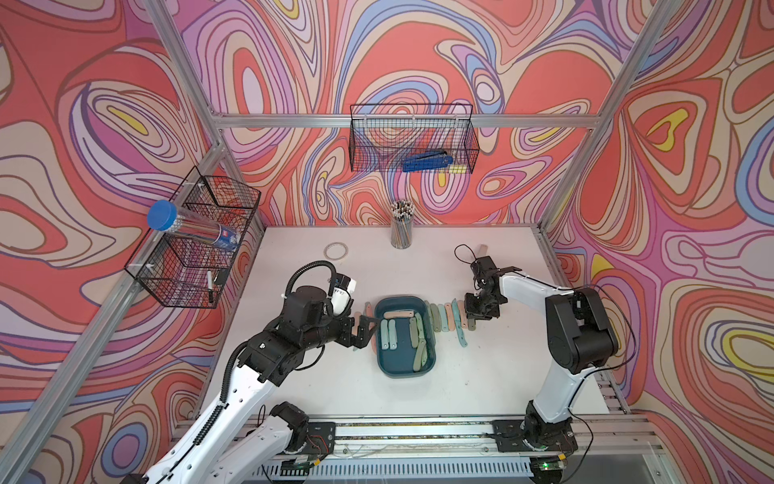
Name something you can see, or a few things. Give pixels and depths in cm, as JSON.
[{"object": "olive green folding knife", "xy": [437, 318], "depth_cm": 96.3}, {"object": "clear bottle blue cap", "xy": [163, 215], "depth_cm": 63.3}, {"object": "pencil holder cup", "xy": [402, 211], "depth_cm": 101.8}, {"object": "aluminium base rail", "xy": [301, 437], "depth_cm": 66.7}, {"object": "masking tape roll", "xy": [336, 251], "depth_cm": 115.1}, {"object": "blue tool in basket", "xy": [442, 158], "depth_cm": 87.7}]
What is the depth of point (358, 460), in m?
0.721
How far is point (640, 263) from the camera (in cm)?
78.4
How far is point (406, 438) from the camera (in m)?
0.766
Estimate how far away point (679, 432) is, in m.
0.691
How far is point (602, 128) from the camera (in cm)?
91.5
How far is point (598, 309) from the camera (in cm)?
52.1
